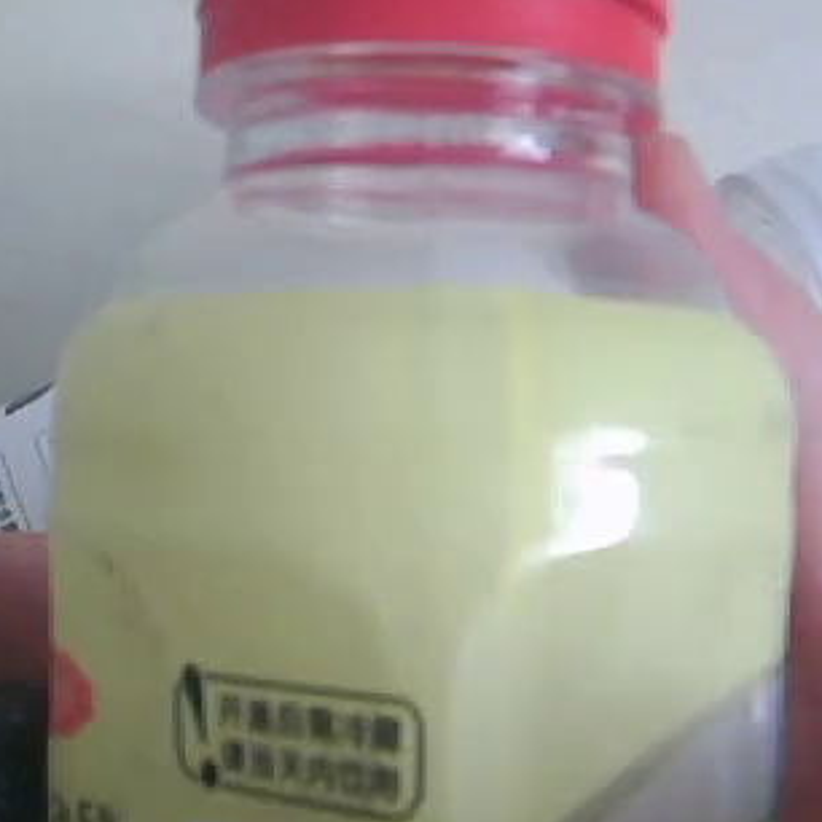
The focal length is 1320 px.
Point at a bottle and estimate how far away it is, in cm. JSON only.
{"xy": [423, 525], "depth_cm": 7.9}
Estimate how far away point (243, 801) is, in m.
0.082
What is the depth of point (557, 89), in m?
0.092
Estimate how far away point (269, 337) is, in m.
0.083
